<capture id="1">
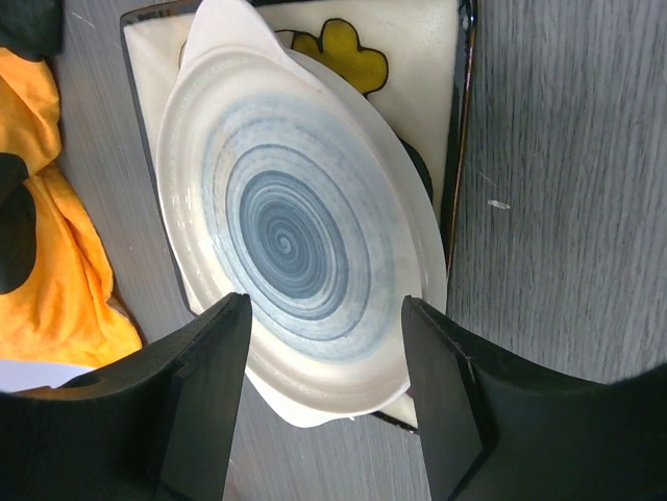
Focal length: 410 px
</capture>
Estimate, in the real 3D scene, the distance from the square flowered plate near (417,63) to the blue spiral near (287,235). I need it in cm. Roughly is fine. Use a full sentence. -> The distance of the square flowered plate near (417,63) from the blue spiral near (287,235) is about 10 cm.
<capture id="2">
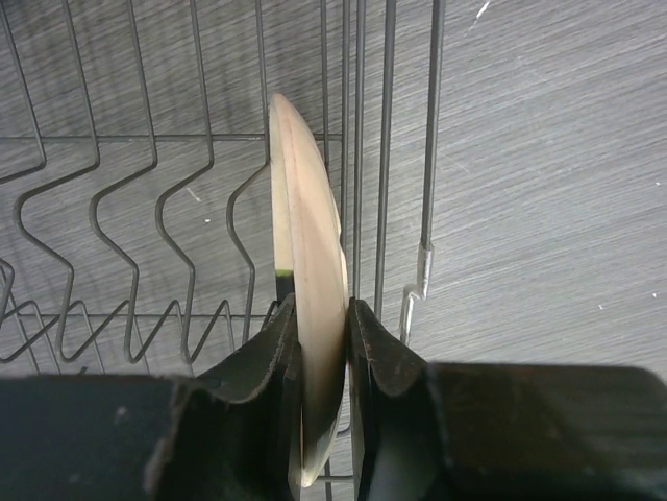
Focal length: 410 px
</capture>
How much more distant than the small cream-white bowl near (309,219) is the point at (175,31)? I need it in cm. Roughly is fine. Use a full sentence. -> The camera's distance to the point at (175,31) is greater than its distance to the small cream-white bowl near (309,219) by 9 cm.
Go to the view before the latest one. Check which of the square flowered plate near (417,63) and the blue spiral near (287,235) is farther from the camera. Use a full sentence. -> Depth comparison of the square flowered plate near (417,63) and the blue spiral near (287,235): the farther is the blue spiral.
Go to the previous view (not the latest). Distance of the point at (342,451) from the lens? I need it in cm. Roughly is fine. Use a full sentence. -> Relative to the camera, the point at (342,451) sits at a depth of 31 cm.
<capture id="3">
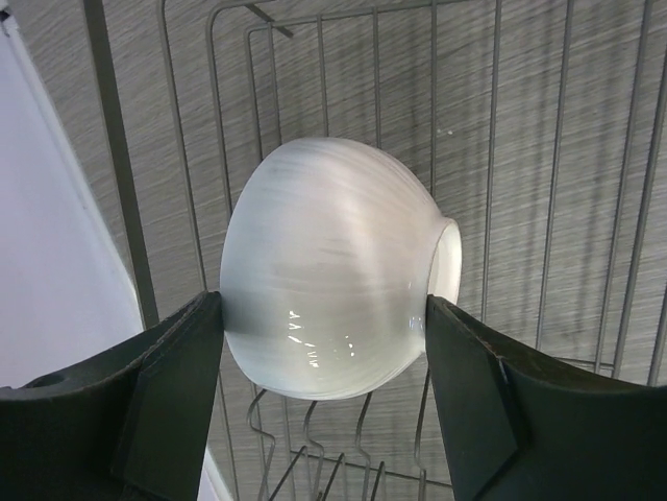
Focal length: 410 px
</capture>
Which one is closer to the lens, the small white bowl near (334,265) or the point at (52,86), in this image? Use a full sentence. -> The nearer to the camera, of the small white bowl near (334,265) and the point at (52,86), is the small white bowl near (334,265).
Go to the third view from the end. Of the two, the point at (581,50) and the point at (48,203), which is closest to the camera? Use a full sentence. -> Between the point at (581,50) and the point at (48,203), the one more in the foreground is the point at (581,50).
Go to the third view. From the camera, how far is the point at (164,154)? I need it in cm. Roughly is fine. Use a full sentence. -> The distance from the camera to the point at (164,154) is 30 cm.
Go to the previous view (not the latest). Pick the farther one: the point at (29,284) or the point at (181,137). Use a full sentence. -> In terms of distance to the camera, between the point at (29,284) and the point at (181,137) the larger belongs to the point at (29,284).
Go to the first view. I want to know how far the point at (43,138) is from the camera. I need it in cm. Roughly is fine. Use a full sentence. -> The point at (43,138) has a depth from the camera of 37 cm.
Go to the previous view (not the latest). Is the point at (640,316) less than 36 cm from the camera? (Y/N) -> Y
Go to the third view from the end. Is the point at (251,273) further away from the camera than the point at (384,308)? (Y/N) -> Y
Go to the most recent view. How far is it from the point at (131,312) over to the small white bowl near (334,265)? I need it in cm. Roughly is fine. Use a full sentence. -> Between the point at (131,312) and the small white bowl near (334,265), the distance is 32 cm.
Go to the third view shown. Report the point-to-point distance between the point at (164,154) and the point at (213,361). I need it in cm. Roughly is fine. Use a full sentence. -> The distance of the point at (164,154) from the point at (213,361) is about 22 cm.
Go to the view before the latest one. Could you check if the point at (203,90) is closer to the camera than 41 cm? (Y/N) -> Y
